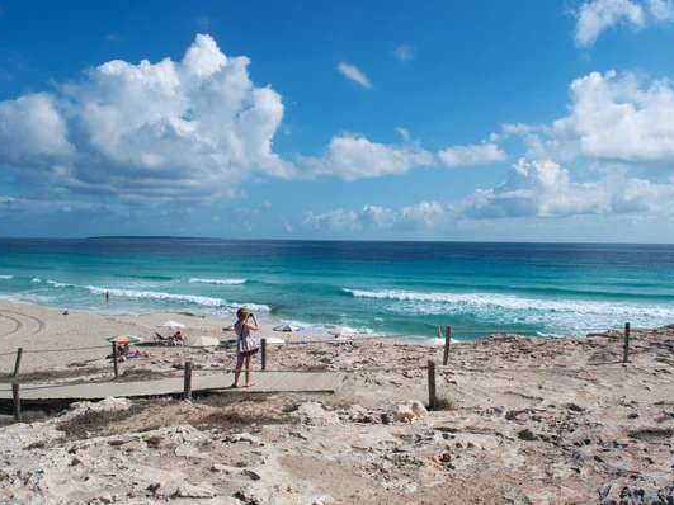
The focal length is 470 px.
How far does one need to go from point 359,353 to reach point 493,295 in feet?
80.8

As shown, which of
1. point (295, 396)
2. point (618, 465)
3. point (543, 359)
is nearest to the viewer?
point (618, 465)

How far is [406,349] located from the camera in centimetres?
1820

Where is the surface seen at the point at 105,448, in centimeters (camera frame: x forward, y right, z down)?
(707, -341, 290)

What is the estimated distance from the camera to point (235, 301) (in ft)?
122

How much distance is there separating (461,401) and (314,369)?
4.82m

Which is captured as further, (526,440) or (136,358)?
(136,358)

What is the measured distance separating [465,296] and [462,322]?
11.0 meters

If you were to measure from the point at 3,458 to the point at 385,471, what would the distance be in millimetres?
5406

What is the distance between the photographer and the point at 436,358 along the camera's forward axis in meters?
16.1

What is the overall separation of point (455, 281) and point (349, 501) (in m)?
45.8

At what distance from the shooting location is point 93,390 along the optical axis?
11196 millimetres

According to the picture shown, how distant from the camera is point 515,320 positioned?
28.4 m

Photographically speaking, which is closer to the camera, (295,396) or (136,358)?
(295,396)

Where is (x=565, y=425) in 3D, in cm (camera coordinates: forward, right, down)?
(797, 390, 296)

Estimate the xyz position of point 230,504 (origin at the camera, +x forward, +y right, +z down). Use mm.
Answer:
(5375, -1202, 2852)

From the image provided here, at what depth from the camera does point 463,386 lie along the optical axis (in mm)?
11817

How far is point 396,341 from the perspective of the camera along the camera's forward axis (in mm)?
22172

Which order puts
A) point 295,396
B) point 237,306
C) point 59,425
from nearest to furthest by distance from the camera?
point 59,425 < point 295,396 < point 237,306

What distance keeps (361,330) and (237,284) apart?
2496 cm

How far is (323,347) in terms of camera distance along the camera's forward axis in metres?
18.7

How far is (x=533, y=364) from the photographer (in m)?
14.7

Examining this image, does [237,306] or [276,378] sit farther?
[237,306]
